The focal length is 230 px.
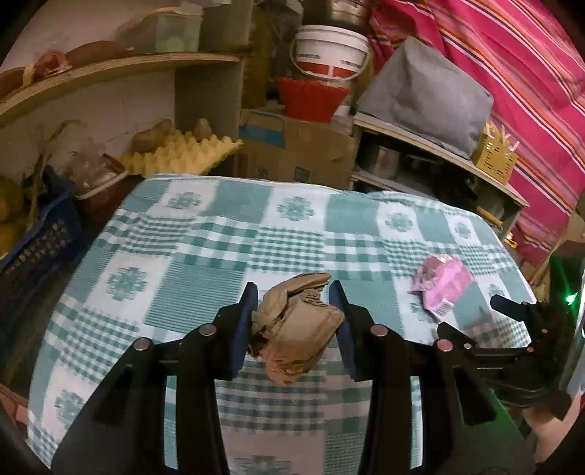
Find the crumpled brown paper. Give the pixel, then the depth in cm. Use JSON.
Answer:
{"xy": [296, 328], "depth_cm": 8.4}

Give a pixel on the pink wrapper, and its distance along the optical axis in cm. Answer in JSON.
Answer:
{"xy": [442, 284], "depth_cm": 21.3}

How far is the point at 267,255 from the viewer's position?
238mm

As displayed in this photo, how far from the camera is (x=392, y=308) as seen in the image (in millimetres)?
203

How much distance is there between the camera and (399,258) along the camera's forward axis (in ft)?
0.852

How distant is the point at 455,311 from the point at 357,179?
0.633m

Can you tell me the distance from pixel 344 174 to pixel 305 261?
425mm

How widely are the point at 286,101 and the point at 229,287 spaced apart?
619 millimetres

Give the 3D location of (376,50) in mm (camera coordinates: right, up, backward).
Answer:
(384, 837, -731)

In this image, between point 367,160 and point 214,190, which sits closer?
point 214,190

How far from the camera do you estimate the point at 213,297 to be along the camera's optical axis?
18.9cm

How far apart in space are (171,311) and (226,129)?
602 mm

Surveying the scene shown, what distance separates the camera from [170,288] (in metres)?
0.186

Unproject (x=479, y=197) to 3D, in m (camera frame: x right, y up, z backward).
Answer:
(0.791, 0.148, -0.702)

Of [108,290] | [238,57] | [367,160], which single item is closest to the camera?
[108,290]

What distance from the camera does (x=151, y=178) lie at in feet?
1.039

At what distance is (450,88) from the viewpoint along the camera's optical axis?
50.3 centimetres

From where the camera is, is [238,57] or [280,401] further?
[238,57]

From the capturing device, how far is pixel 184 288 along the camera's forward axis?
0.625ft

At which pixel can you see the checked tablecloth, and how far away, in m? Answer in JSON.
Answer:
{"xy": [204, 278], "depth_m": 0.203}
